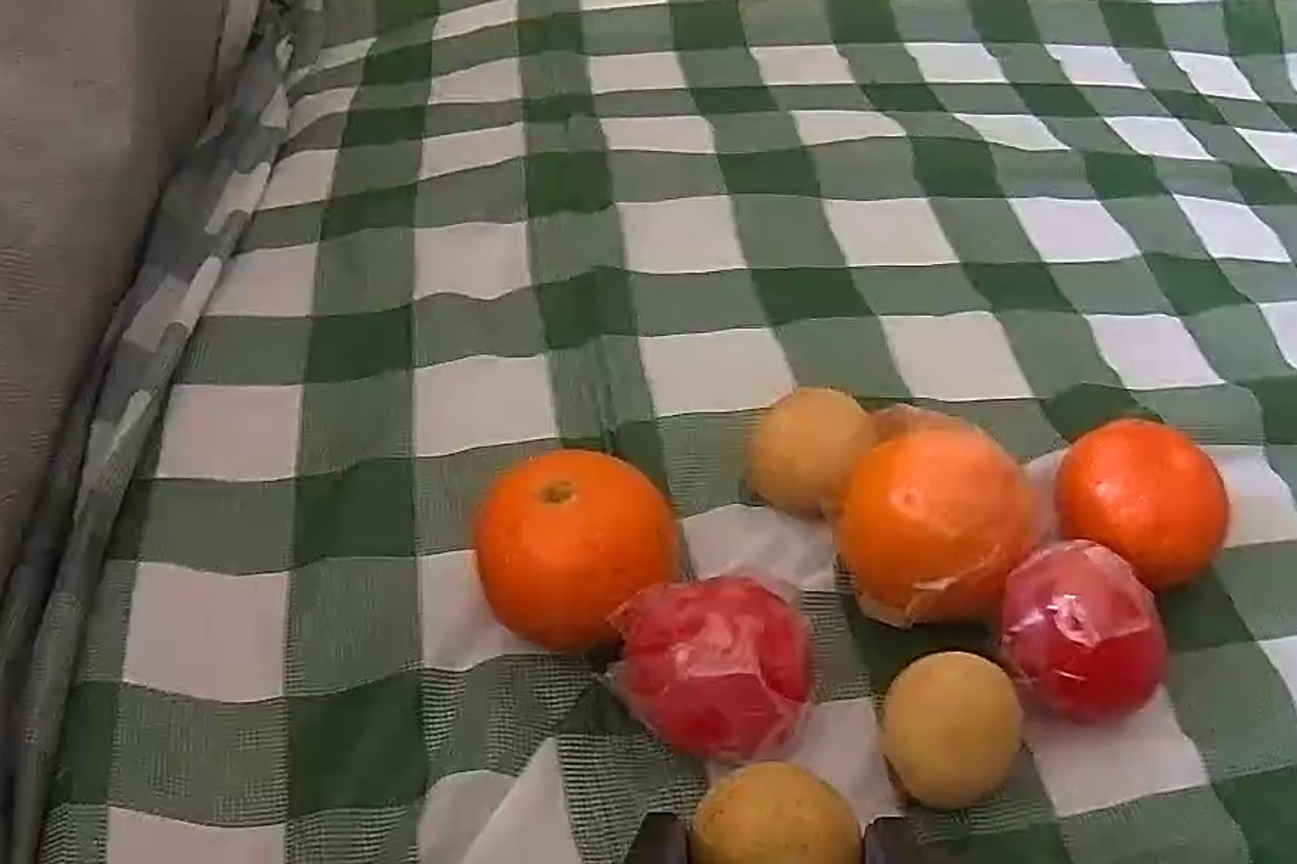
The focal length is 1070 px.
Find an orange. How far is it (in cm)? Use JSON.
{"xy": [576, 530], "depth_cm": 18.4}
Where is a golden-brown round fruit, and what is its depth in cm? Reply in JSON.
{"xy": [775, 834], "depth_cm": 14.6}
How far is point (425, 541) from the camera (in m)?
0.212
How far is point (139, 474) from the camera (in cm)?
20.5
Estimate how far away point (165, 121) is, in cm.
24.8
